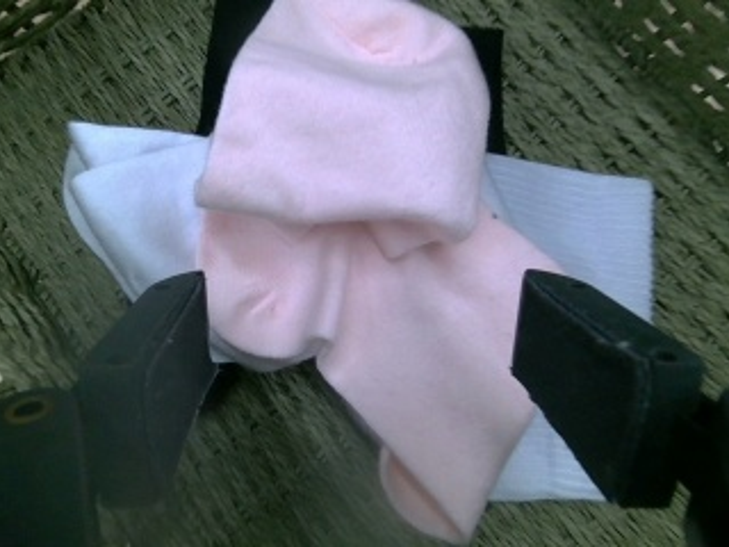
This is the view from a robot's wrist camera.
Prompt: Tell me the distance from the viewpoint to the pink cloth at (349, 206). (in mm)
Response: 135 millimeters

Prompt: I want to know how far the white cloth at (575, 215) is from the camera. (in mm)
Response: 189 millimeters

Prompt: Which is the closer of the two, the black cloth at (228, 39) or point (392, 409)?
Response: Point (392, 409)

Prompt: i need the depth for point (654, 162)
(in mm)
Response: 204 millimeters

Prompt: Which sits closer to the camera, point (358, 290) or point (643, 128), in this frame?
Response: Point (358, 290)

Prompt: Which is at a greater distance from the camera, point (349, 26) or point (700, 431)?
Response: Point (349, 26)

